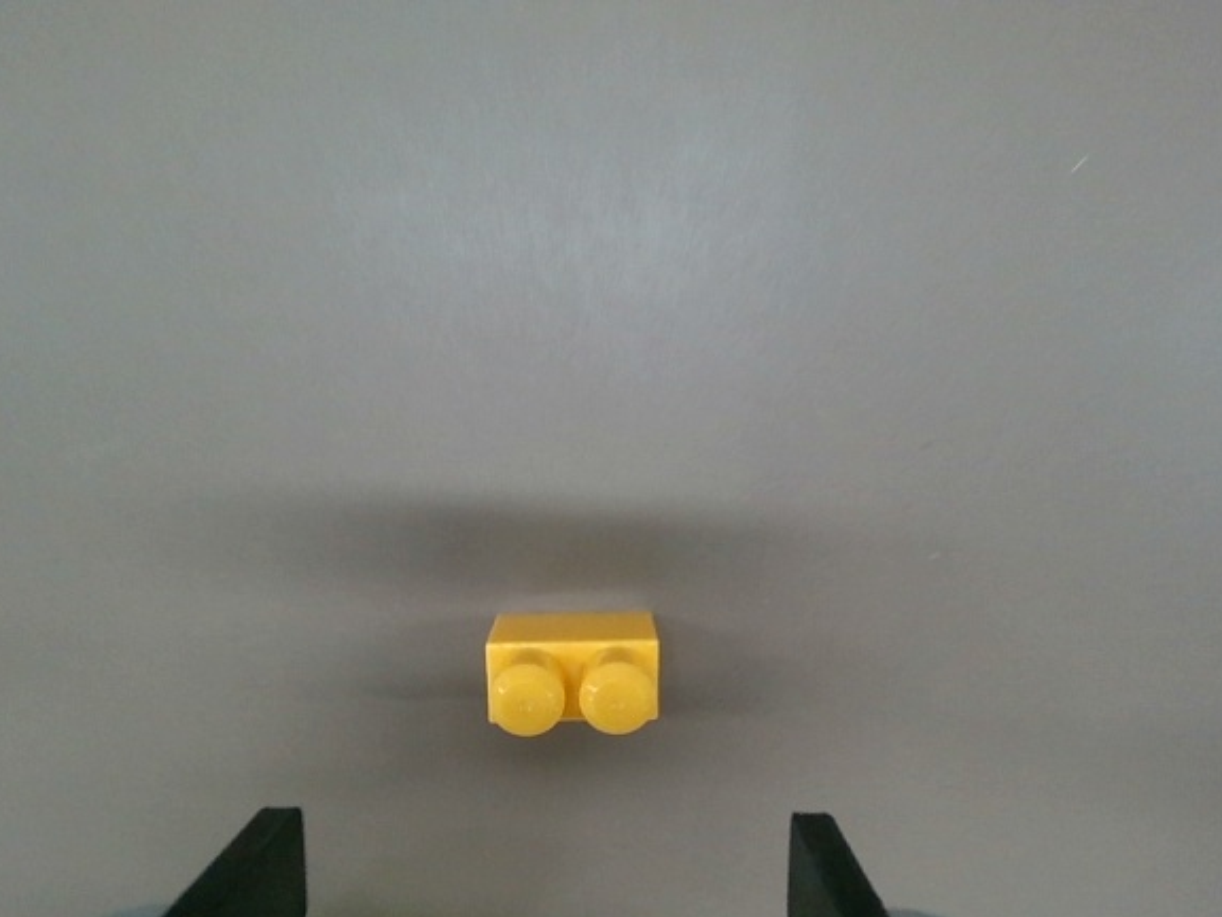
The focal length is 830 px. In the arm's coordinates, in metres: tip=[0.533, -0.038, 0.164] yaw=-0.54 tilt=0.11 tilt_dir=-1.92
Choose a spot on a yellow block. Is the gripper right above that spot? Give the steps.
Yellow block: pixel (573, 669)
Going straight down, the gripper lands at: (567, 590)
Offset right in the image ~ 0.002 m
Offset up in the image ~ -0.020 m
Image right, in the arm's axes = (cos(yaw), sin(yaw)) = (cos(-0.54), sin(-0.54)) = (0.858, -0.514)
Image up, in the arm's axes = (-sin(yaw), cos(yaw)) = (0.514, 0.858)
Move = offset right * image right + offset up * image up = 0.002 * (0.858, -0.514) + (-0.020) * (0.514, 0.858) = (-0.009, -0.018) m
Target = tip + move = (0.533, -0.038) + (-0.009, -0.018) = (0.524, -0.056) m
Distance to move = sqrt((-0.009)**2 + (-0.018)**2) = 0.02012 m
Lined up (within 0.02 m)? 0.02012 >= 0.02, so no
